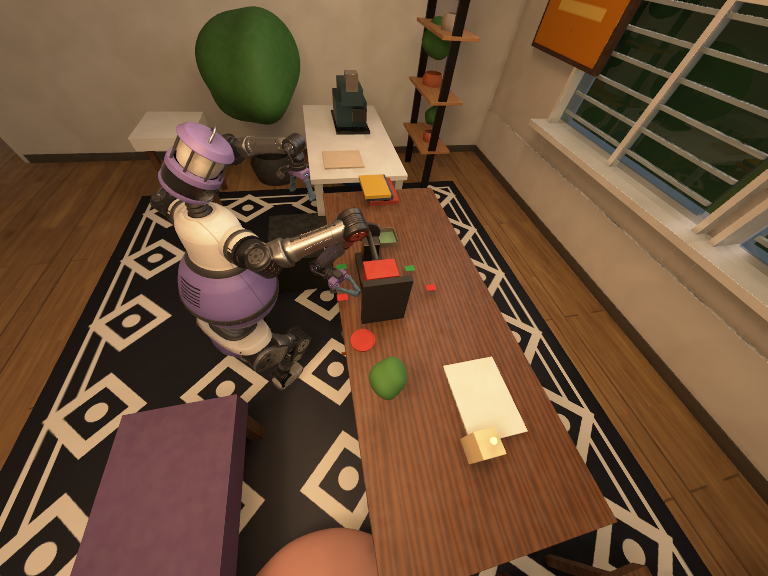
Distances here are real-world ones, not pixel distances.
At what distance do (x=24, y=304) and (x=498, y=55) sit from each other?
4.90m

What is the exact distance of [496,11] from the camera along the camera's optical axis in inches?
109.94

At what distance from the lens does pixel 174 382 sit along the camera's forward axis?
1688mm

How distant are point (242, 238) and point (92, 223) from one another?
2.71 m

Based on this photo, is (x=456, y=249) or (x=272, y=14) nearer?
(x=456, y=249)

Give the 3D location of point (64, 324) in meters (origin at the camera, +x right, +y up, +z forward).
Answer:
(-2.202, -0.252, 1.871)

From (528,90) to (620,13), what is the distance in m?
1.03

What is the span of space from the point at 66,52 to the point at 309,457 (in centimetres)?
392.4

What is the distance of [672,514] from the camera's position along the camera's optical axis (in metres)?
1.50

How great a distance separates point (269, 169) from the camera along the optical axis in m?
2.88

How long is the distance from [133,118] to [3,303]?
6.855 ft

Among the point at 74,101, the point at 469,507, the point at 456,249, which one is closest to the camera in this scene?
the point at 469,507

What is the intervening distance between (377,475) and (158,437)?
0.90 meters

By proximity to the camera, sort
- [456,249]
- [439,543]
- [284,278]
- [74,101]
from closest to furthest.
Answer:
[439,543] < [456,249] < [284,278] < [74,101]

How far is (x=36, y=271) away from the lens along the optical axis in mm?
2112

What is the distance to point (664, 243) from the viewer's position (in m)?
1.90

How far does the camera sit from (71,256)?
2227 mm

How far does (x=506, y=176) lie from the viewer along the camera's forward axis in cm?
336.2

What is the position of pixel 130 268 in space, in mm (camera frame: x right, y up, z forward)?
(-2040, 157, 2185)

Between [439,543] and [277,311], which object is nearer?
[439,543]

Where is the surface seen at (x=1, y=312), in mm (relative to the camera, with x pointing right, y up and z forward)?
(-2658, -170, 1887)

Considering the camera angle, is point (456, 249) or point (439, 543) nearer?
point (439, 543)

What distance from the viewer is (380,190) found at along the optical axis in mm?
1758
